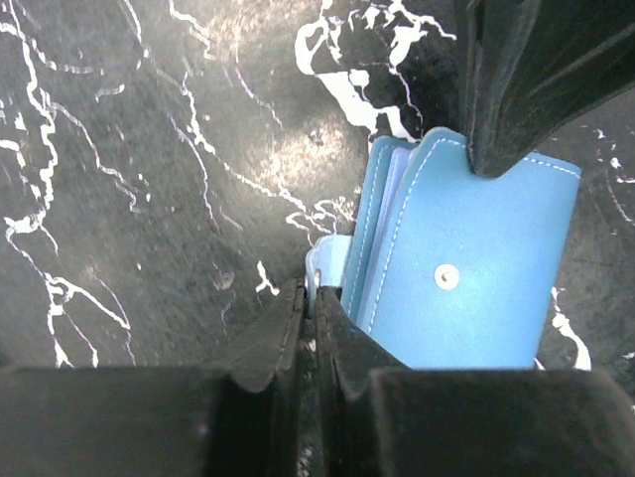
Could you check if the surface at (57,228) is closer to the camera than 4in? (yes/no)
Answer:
No
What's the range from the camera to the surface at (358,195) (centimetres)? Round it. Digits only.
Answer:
18
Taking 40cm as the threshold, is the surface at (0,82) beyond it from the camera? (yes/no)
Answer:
No
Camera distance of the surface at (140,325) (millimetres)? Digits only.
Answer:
183
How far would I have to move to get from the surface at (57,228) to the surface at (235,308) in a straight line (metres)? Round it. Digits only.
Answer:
0.08
